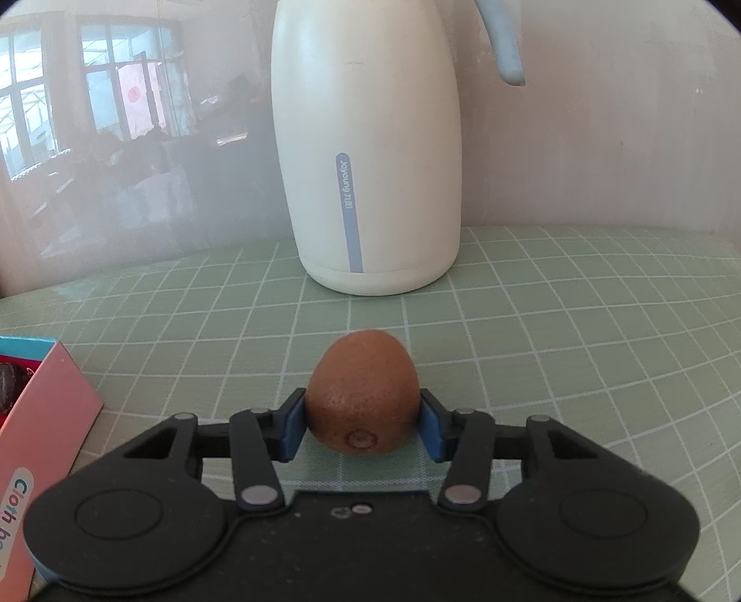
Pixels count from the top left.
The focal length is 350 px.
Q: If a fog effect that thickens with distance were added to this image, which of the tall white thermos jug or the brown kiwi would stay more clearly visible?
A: The brown kiwi.
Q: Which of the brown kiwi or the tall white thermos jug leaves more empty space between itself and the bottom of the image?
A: The tall white thermos jug.
